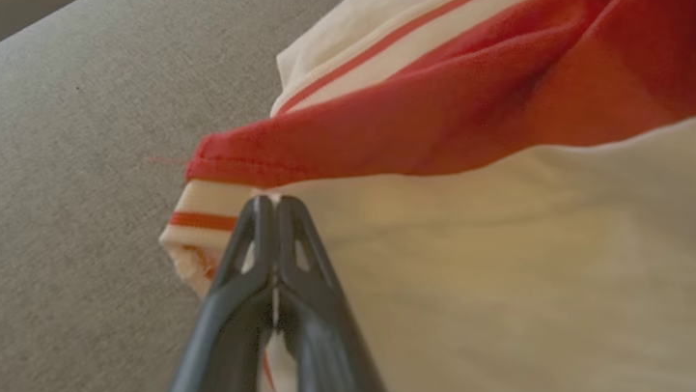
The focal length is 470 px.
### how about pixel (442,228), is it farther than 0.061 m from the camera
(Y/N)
Y

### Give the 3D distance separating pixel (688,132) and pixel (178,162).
~0.13 m

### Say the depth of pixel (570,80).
~0.12 m

